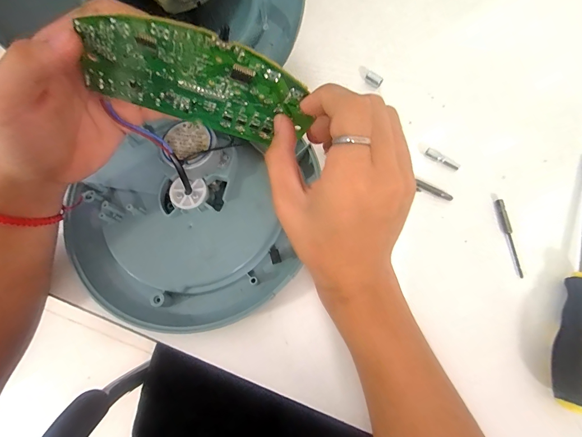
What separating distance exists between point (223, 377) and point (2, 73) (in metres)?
0.446

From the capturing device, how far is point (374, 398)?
220 millimetres

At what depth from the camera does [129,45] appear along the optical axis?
18.1 cm

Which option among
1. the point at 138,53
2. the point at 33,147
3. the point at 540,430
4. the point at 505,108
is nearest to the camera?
the point at 138,53

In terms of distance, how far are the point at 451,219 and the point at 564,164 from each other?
123 mm

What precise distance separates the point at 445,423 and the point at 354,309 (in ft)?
0.304

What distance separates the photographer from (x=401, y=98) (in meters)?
0.348

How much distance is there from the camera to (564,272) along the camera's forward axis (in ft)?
0.924

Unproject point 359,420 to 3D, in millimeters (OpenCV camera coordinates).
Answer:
(55, 164, 262)

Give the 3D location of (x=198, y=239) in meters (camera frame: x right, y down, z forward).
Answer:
(-0.084, 0.020, 0.300)

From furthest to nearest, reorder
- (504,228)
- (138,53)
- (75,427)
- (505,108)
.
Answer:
(75,427)
(505,108)
(504,228)
(138,53)

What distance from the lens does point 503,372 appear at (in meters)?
0.265

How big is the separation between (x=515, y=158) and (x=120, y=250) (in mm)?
386

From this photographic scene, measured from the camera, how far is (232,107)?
0.223 metres

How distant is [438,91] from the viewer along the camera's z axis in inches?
13.70

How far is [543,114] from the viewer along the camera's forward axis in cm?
33.3

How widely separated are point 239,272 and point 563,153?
13.12 inches

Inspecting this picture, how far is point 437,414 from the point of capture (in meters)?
0.209

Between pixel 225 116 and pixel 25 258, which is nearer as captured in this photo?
pixel 225 116

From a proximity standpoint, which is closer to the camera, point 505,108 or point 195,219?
point 195,219

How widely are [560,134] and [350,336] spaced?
11.79 inches

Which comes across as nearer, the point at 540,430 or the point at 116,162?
the point at 540,430

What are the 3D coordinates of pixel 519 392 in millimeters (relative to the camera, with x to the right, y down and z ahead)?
(185, 141, 259)
